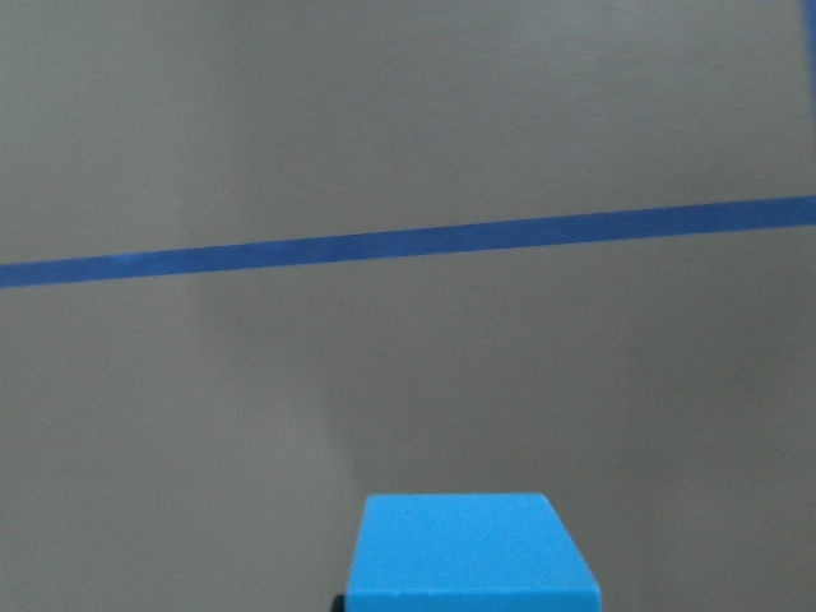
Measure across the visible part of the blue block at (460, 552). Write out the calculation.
Physical size ≈ 4.5 cm
Edge pixels: (356, 552), (579, 552)
Apparent size = 579 - 356 = 223 px
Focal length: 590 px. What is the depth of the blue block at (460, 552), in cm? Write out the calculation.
Depth = focal length · physical size / apparent size = 590 · 4.5 / 223 = 11.9 cm
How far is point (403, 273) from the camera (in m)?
0.228
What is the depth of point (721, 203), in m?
0.205
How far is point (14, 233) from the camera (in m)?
0.257
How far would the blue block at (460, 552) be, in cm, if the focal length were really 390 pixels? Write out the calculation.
Depth = focal length · physical size / apparent size = 390 · 4.5 / 223 = 7.9 cm
